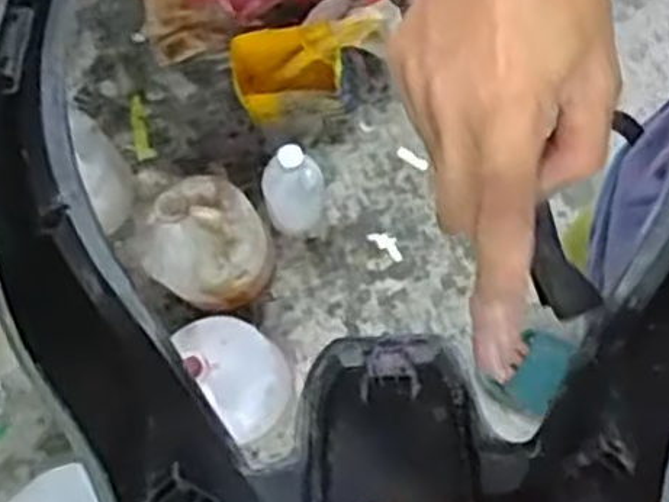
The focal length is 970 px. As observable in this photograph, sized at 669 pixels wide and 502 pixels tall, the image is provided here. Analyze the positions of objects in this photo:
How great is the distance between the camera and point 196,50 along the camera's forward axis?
1490mm

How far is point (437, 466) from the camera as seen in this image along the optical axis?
31.5 centimetres

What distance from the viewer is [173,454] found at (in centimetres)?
31.0

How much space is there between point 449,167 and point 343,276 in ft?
3.557

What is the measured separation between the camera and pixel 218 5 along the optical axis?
1469 mm

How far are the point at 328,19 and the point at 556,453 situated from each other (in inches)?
44.10

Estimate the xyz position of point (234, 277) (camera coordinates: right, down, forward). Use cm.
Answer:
(-12.7, 3.3, 129.5)

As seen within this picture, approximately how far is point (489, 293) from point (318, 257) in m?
1.124

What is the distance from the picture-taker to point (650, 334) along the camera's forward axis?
0.305 m

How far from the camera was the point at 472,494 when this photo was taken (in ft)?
1.020

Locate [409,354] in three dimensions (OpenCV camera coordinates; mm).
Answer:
(25, 34, 321)

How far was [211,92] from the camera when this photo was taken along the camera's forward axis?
1518 mm

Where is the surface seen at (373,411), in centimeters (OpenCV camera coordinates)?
(1.3, 5.1, 31.9)

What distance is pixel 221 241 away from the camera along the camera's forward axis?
127.6 cm

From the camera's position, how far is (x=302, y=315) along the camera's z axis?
4.625 feet

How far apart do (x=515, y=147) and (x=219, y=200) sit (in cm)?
98.1
